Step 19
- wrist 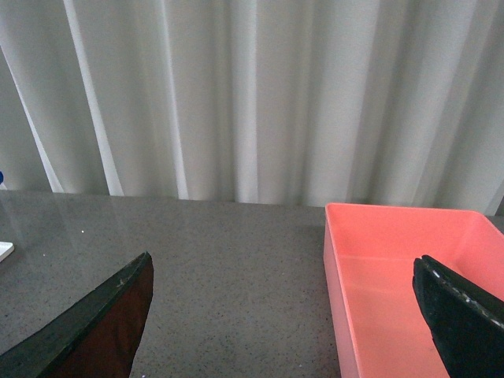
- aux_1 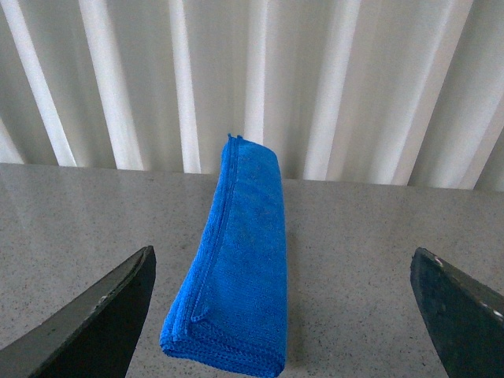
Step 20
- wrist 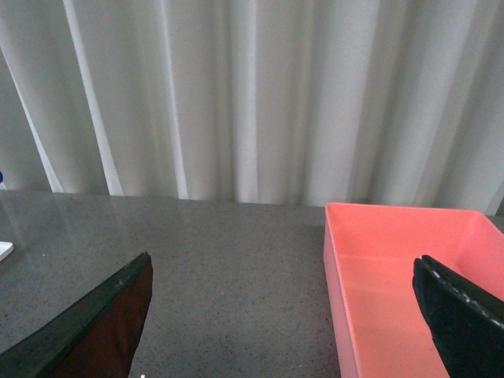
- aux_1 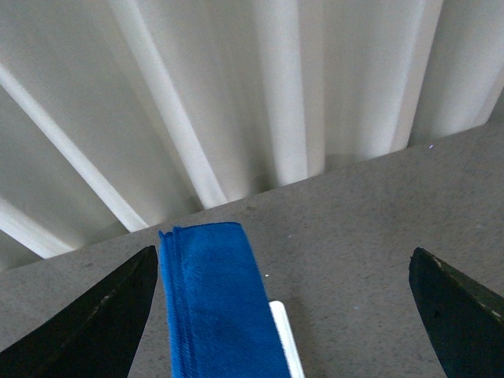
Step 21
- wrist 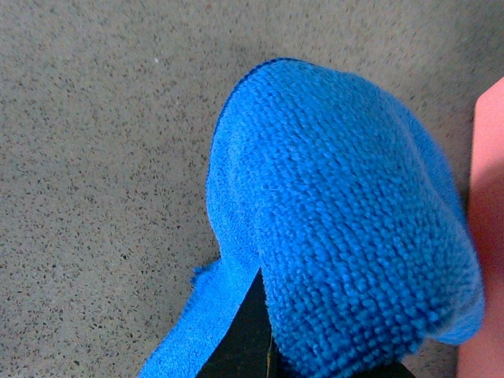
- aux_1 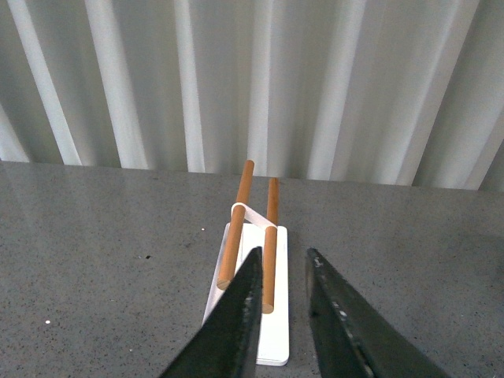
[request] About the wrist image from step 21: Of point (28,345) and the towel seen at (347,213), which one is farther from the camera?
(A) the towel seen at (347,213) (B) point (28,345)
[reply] (B) point (28,345)
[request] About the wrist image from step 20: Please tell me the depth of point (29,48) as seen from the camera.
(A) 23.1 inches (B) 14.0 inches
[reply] (A) 23.1 inches
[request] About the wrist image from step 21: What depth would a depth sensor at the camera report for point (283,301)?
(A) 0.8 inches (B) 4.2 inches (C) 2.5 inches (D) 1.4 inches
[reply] (C) 2.5 inches
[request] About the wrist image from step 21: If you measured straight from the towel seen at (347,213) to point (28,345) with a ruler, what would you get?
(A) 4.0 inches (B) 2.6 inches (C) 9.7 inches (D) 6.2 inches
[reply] (C) 9.7 inches
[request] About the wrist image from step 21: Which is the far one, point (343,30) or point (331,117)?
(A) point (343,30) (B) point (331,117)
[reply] (A) point (343,30)
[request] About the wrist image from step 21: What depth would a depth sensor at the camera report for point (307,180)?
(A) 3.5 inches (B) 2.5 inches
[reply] (B) 2.5 inches
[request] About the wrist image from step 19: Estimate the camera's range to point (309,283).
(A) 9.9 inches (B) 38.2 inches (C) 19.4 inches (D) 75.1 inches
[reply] (C) 19.4 inches
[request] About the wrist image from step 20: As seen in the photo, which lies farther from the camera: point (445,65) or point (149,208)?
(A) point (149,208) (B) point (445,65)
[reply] (A) point (149,208)
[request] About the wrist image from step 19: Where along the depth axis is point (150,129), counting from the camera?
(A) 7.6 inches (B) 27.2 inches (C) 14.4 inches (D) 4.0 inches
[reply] (B) 27.2 inches
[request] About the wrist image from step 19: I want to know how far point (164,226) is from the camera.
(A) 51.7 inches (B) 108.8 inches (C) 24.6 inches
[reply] (C) 24.6 inches
